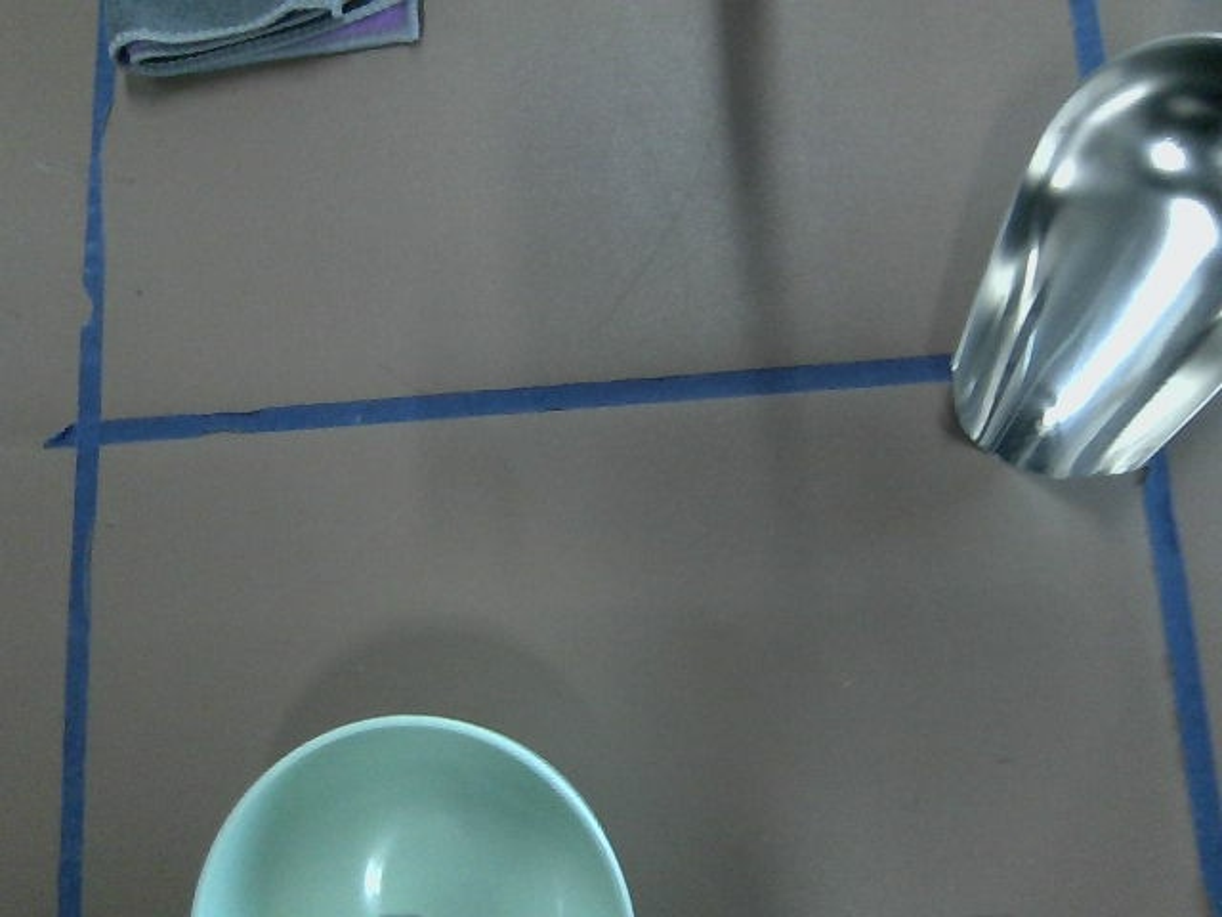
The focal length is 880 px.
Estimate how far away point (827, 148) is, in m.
0.34
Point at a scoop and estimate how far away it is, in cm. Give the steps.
Pixel: (1089, 354)
Endpoints: (1087, 81), (1087, 474)
Span in the image = 474 - 81 = 393 px
Actual span ≈ 13.5 cm
Distance from the camera = focal length × actual span / span in the image = 880 × 13.5 / 393 = 30.2 cm
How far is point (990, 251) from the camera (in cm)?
32.7
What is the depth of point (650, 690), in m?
0.32
